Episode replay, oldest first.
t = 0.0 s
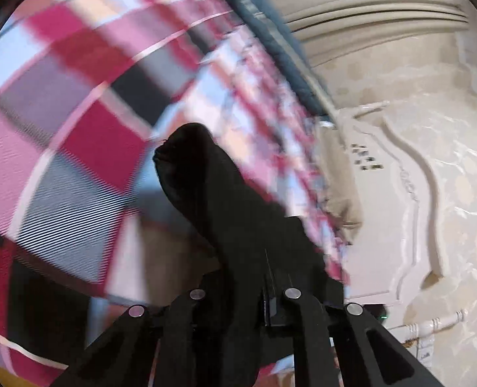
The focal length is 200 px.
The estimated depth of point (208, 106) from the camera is 23.4 cm.
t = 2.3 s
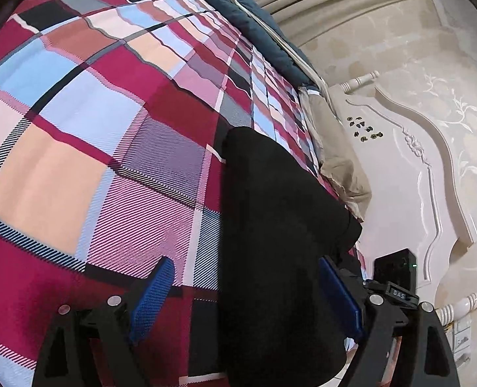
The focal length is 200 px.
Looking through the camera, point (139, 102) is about 12.7 cm away.
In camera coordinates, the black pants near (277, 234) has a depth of 14.8 cm.
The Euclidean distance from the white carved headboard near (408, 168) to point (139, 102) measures 98.2 cm.
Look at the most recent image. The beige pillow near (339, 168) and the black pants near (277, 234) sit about 47.9 cm from each other.
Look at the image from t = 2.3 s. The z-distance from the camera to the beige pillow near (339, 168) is 53.3 cm.
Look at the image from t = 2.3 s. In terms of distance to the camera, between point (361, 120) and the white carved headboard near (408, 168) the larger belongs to point (361, 120).
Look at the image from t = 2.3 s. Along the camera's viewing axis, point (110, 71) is 11.0 cm out.
